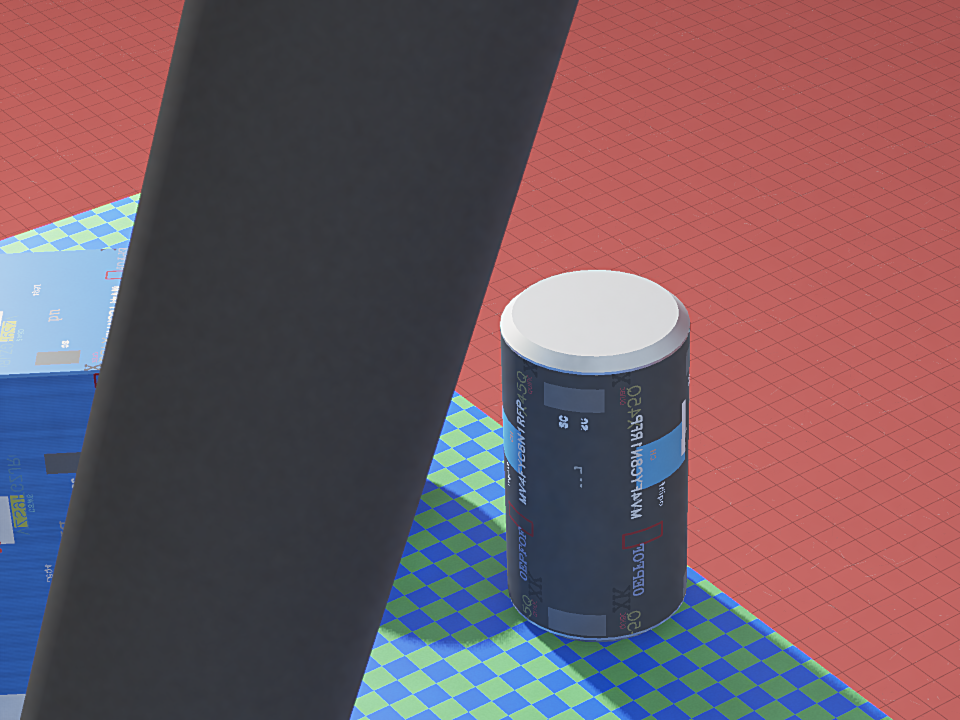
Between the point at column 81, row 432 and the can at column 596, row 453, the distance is 222 mm.
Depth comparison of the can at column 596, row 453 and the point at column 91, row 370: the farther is the can at column 596, row 453.
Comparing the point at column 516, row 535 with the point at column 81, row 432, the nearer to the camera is the point at column 81, row 432.
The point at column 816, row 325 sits 2579 mm from the camera.
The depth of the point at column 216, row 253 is 479 mm.
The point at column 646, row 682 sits 989 mm from the camera.
